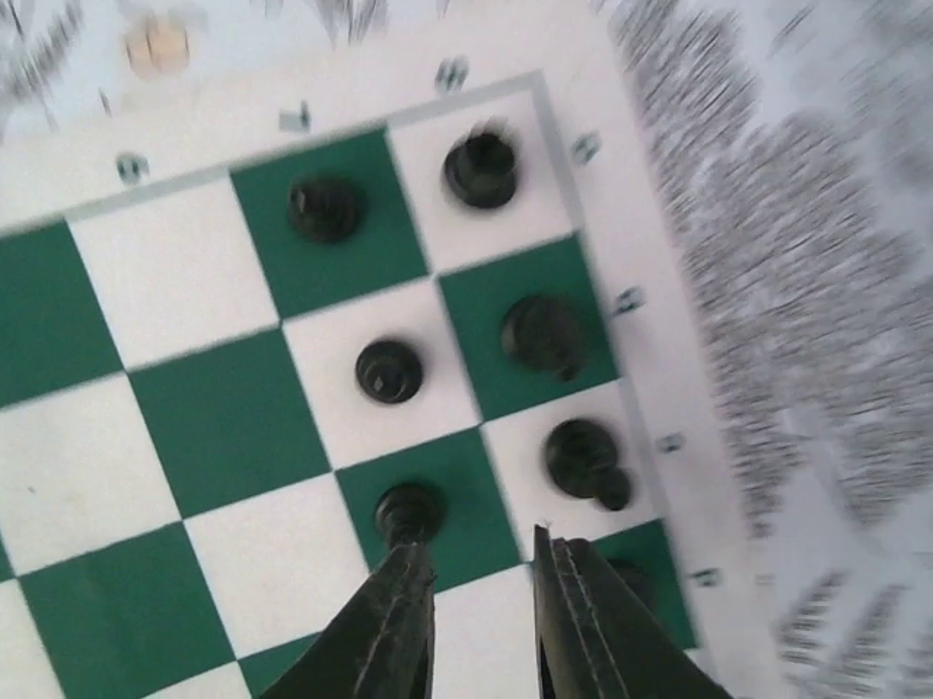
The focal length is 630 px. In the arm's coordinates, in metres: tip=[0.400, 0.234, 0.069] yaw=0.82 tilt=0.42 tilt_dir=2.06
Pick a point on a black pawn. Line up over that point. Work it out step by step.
Black pawn: pixel (385, 367)
Going straight down, the gripper lands at: (468, 484)
Gap right in the image: about -0.018 m
Gap up in the image: about 0.030 m
Image right, in the arm's axes = (cos(yaw), sin(yaw)) = (cos(0.82), sin(0.82)) = (0.682, 0.731)
Image up, in the arm's axes = (-sin(yaw), cos(yaw)) = (-0.731, 0.682)
Move = gap right * image right + gap up * image up = -0.018 * (0.682, 0.731) + 0.030 * (-0.731, 0.682) = (-0.034, 0.007) m
Goal = tip + move = (0.400, 0.234) + (-0.034, 0.007) = (0.366, 0.241) m
Distance to move = sqrt((-0.034)^2 + 0.007^2) = 0.035 m
Lined up before moving (within 0.02 m)? 0.035 >= 0.02, so no
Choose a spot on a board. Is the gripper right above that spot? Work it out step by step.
Board: pixel (136, 457)
Going straight down, the gripper lands at: (468, 484)
Gap right in the image: about -0.077 m
Gap up in the image: about 0.009 m
Image right, in the arm's axes = (cos(yaw), sin(yaw)) = (cos(0.82), sin(0.82)) = (0.682, 0.731)
Image up, in the arm's axes = (-sin(yaw), cos(yaw)) = (-0.731, 0.682)
Move = gap right * image right + gap up * image up = -0.077 * (0.682, 0.731) + 0.009 * (-0.731, 0.682) = (-0.059, -0.050) m
Goal = tip + move = (0.400, 0.234) + (-0.059, -0.050) = (0.341, 0.184) m
Distance to move = sqrt((-0.059)^2 + (-0.050)^2) = 0.077 m
Lined up (within 0.02 m)? 0.077 >= 0.02, so no
